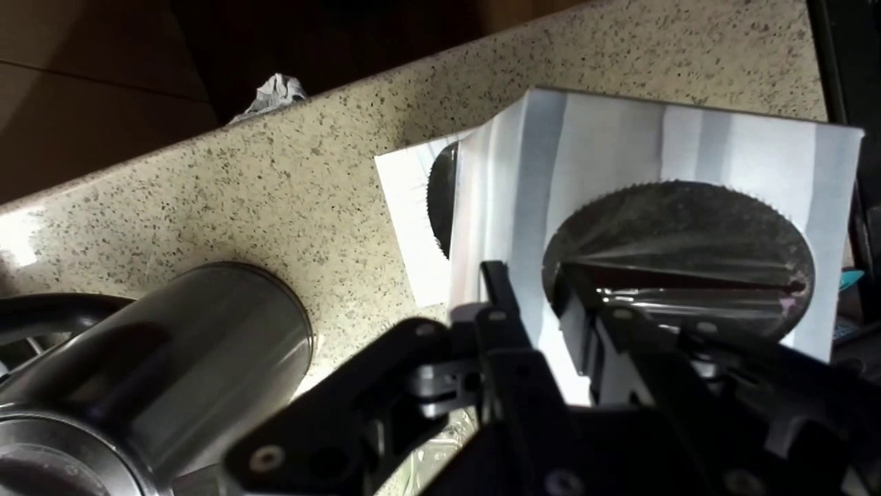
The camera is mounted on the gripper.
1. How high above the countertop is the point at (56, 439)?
Approximately 241 mm.
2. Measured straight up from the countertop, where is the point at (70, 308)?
Approximately 72 mm.
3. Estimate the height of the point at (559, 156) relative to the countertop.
Approximately 282 mm.
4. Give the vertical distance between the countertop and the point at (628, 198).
Approximately 285 mm.
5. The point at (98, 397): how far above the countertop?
Approximately 221 mm.
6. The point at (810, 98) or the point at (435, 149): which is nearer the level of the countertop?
The point at (810, 98).
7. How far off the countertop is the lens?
Approximately 462 mm.
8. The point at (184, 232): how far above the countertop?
Approximately 0 mm.
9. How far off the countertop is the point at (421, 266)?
Approximately 130 mm.
